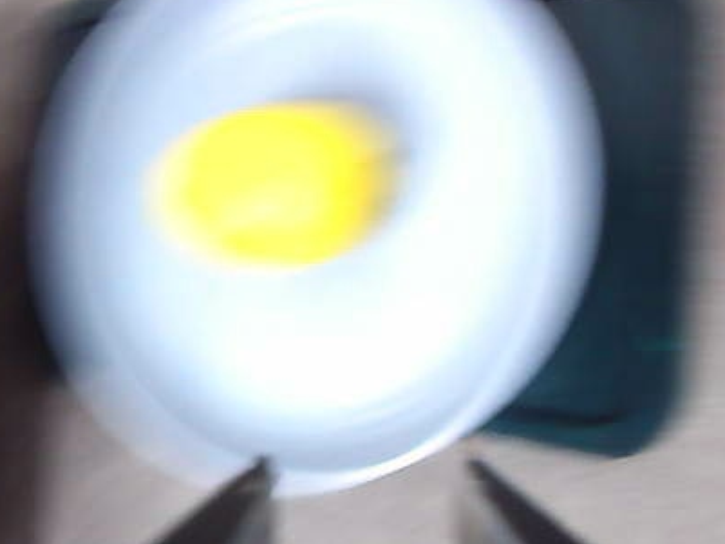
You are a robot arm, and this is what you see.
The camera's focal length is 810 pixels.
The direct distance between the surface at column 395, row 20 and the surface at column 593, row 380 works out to 13.7 cm.
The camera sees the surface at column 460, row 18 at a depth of 26.5 cm.
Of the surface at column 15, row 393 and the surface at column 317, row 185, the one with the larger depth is the surface at column 15, row 393.
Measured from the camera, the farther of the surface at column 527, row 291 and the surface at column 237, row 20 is the surface at column 237, row 20.
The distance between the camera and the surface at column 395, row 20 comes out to 28.0 cm.
